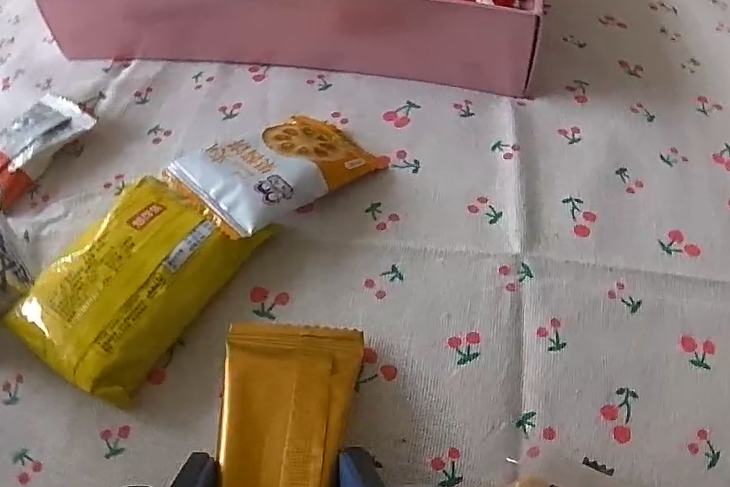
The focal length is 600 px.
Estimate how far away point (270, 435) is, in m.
0.133
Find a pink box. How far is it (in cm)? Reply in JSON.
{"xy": [360, 31], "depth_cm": 23.8}
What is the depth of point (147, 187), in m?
0.221
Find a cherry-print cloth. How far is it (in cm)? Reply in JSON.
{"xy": [646, 282], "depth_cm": 18.3}
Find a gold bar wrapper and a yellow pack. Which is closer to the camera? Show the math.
Gold bar wrapper: pixel (288, 377), depth ≈ 13.9 cm
Yellow pack: pixel (123, 293), depth ≈ 19.1 cm
Comparison: 13.9 < 19.1
Answer: gold bar wrapper
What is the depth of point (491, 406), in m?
0.173
